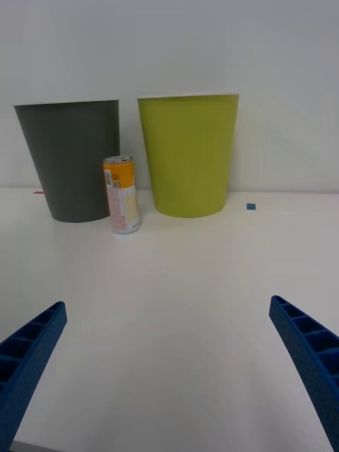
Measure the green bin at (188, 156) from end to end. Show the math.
True span ≈ 23.1 cm
Endpoints: (188, 96), (193, 218)
Apparent span = √((193 - 188)² + (218 - 96)²) = 122 px
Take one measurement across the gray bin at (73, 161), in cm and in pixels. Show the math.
True span ≈ 23.0 cm
Endpoints: (66, 103), (72, 222)
Apparent span = √((72 - 66)² + (222 - 103)²) = 119 px
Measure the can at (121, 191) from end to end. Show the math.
True span ≈ 13.9 cm
Endpoints: (117, 156), (126, 234)
Apparent span = √((126 - 117)² + (234 - 156)²) = 79 px
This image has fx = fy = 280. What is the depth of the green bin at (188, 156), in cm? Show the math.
Depth = focal length × true span / apparent span = 280 × 23.1 / 122 = 53.0 cm
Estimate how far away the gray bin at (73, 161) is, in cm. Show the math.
Depth = focal length × true span / apparent span = 280 × 23.0 / 119 = 54.1 cm
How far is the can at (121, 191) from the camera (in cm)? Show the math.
Depth = focal length × true span / apparent span = 280 × 13.9 / 79 = 49.3 cm
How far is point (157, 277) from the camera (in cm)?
38.5
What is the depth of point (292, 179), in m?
0.678
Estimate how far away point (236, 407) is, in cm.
21.9
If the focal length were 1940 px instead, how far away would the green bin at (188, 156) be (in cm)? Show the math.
Depth = focal length × true span / apparent span = 1940 × 23.1 / 122 = 367.3 cm
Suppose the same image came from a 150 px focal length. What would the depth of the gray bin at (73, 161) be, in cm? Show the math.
Depth = focal length × true span / apparent span = 150 × 23.0 / 119 = 29.0 cm
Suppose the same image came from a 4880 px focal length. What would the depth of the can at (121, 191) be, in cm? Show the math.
Depth = focal length × true span / apparent span = 4880 × 13.9 / 79 = 858.6 cm
